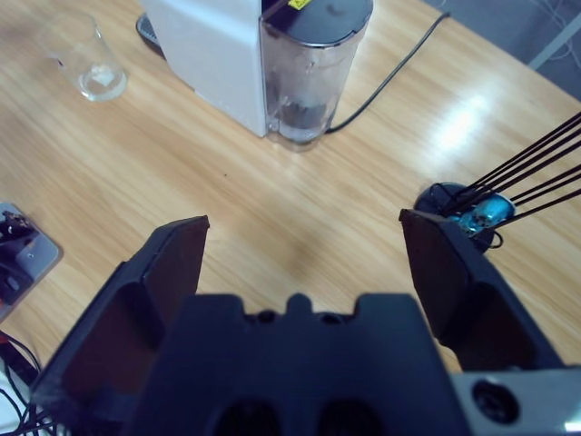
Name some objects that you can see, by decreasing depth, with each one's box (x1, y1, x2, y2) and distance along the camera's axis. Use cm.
- clear glass cup: [38, 11, 127, 102]; 40.7 cm
- white coffee machine: [141, 0, 372, 149]; 25.8 cm

